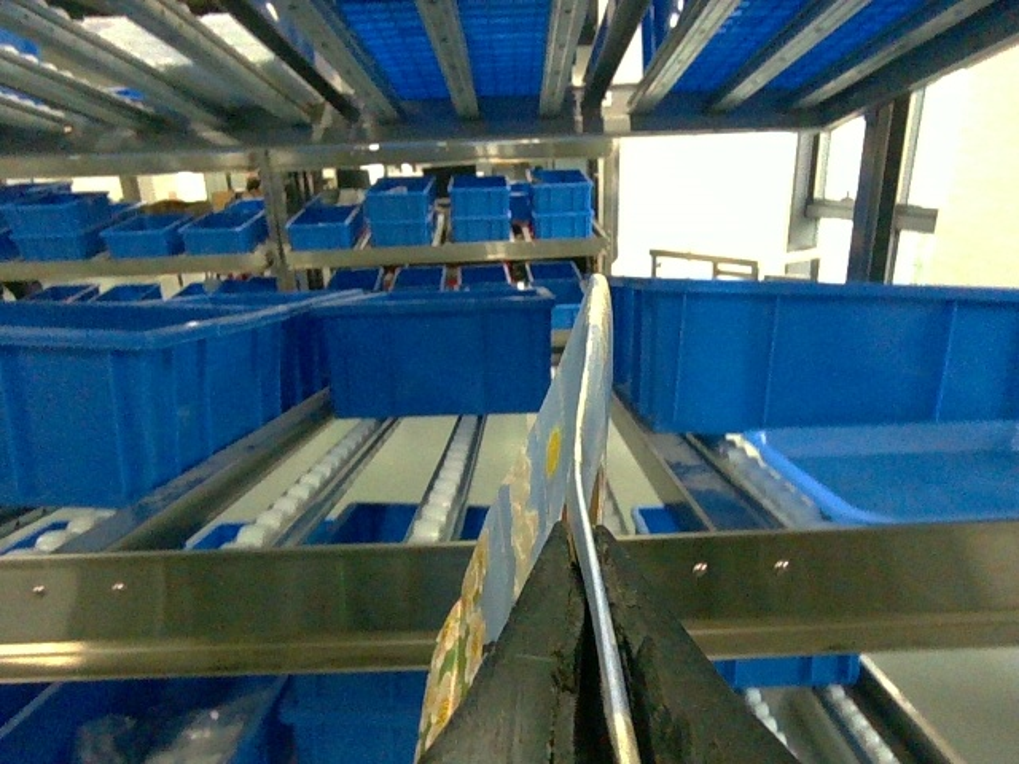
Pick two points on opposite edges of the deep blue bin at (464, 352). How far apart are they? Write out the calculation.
Real size ≈ 30.1 cm
Edges: (328, 356), (549, 350)
Size in pixels = sqrt((549 - 328)^2 + (356 - 350)^2) = 221 px
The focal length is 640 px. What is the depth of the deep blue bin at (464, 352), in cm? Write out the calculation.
Depth = focal length * real size / size in pixels = 640 * 30.1 / 221 = 87.2 cm
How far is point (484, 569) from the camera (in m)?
0.171
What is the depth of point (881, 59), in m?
0.901
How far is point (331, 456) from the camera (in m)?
0.805
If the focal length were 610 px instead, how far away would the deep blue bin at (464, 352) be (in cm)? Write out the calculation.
Depth = focal length * real size / size in pixels = 610 * 30.1 / 221 = 83.1 cm
